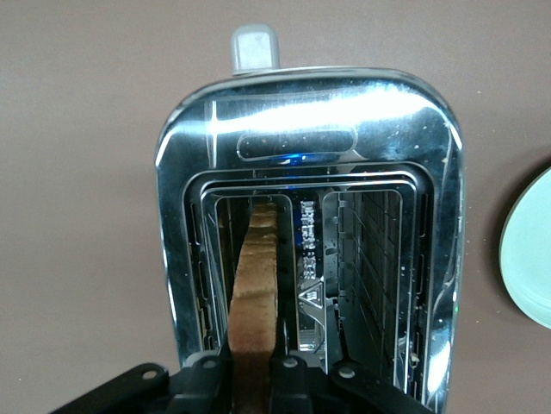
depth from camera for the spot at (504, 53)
29.8 cm.
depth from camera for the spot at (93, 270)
37.6 cm.
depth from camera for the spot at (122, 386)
10.3 cm.
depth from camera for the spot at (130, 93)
32.4 cm.
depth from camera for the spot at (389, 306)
17.8 cm.
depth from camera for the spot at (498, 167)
32.2 cm.
